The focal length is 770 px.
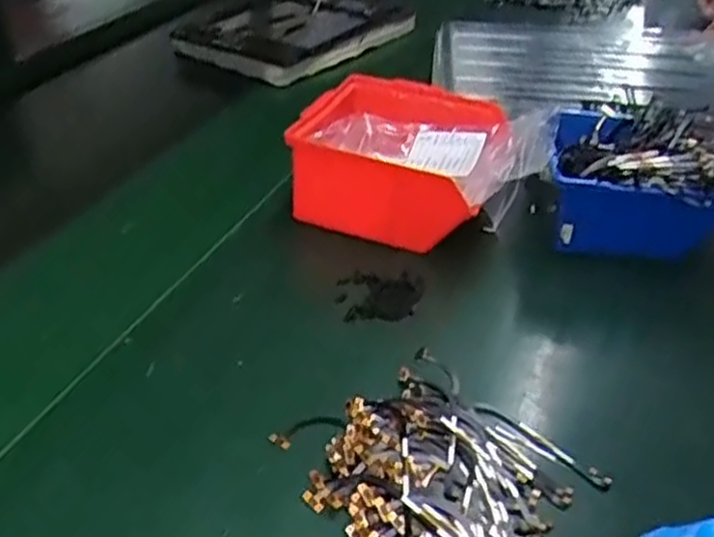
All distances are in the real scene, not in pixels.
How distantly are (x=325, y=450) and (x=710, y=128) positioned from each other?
336 mm

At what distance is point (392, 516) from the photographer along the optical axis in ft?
1.091

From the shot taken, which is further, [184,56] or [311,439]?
[184,56]

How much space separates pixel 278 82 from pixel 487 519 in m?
0.479

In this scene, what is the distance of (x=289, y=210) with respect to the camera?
517 mm

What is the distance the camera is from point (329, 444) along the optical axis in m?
0.363

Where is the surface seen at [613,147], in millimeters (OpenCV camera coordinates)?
(169, -80, 506)

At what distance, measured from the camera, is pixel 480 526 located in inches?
12.88

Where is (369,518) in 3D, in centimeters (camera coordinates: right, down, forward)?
(0.5, 10.8, 33.3)

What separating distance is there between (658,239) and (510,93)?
17.7 cm

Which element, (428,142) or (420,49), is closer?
(428,142)

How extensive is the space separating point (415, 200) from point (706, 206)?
6.62 inches

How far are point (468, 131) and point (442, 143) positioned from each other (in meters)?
0.027

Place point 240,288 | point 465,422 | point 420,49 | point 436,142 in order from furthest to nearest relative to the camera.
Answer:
point 420,49 → point 436,142 → point 240,288 → point 465,422

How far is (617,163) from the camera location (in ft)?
1.547

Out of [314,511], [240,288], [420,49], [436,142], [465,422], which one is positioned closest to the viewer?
[314,511]

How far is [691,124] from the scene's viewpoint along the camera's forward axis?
1.642 feet

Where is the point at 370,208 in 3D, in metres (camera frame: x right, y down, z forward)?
(0.008, -0.038, 0.477)

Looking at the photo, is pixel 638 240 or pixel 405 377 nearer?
pixel 405 377

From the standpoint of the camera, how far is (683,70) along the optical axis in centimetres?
55.9

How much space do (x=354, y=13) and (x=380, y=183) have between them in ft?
1.273

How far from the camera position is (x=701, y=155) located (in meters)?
0.462

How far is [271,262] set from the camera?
1.575 ft
